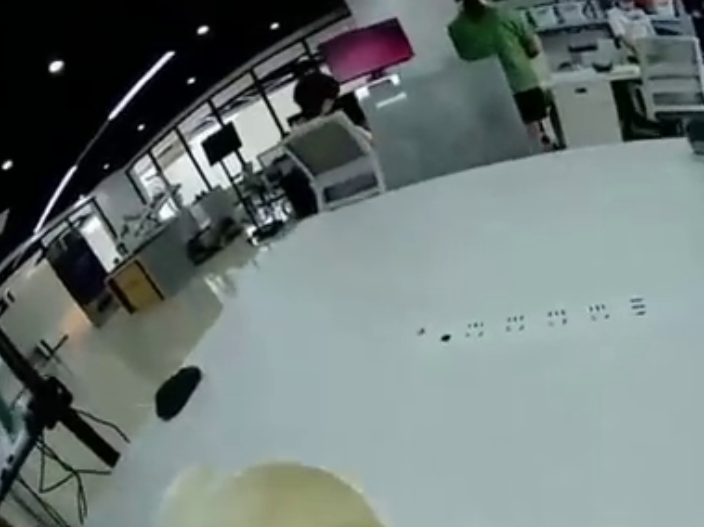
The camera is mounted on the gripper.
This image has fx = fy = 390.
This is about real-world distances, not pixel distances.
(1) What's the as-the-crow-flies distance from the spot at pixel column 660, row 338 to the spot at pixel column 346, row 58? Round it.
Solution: 268 cm
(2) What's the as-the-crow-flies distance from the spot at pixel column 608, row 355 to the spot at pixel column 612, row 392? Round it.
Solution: 4 cm
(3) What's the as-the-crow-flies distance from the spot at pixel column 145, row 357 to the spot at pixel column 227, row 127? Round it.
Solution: 235 cm
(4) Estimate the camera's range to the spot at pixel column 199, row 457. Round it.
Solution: 40 cm
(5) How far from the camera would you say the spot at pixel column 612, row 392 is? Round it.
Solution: 24 cm
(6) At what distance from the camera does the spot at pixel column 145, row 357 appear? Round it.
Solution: 309 cm
